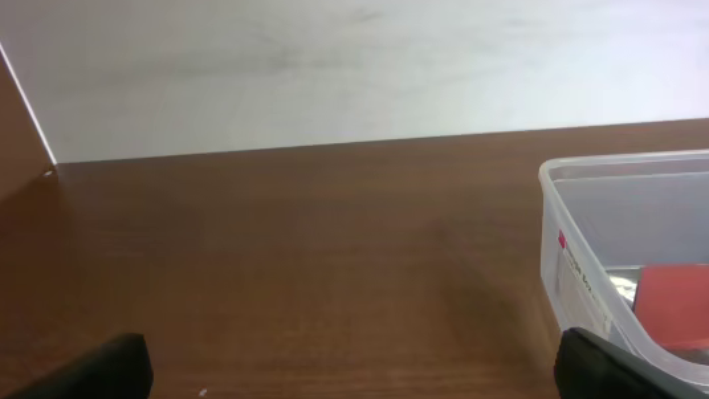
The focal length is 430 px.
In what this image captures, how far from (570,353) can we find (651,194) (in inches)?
10.98

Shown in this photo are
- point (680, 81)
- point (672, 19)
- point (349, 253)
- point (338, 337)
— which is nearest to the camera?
point (338, 337)

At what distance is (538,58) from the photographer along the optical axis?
55.0cm

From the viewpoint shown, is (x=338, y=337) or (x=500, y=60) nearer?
(x=338, y=337)

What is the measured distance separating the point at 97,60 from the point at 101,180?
0.549ft

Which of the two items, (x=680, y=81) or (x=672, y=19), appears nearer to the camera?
(x=672, y=19)

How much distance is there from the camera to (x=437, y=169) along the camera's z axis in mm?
527

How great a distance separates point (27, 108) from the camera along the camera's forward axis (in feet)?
2.085

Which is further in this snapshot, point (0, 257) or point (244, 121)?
point (244, 121)

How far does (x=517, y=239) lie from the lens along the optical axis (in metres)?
0.395

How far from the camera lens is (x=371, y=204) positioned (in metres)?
0.472

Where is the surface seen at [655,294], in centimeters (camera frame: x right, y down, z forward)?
(21.1, 6.7, 29.7)

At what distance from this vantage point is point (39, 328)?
1.174 ft

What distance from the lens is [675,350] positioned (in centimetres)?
25.7

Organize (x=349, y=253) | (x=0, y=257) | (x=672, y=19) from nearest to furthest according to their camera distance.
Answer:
(x=349, y=253) → (x=0, y=257) → (x=672, y=19)

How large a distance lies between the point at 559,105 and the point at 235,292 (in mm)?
481

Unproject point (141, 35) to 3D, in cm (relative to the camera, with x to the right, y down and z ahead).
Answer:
(-28.5, -21.9, 57.2)

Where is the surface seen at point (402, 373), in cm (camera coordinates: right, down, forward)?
(3.2, 11.5, 28.4)

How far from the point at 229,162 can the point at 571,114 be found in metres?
0.479

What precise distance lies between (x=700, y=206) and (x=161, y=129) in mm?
641

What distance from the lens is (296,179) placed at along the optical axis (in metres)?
0.544

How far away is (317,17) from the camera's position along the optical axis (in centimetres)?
54.5

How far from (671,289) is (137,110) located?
25.96 inches
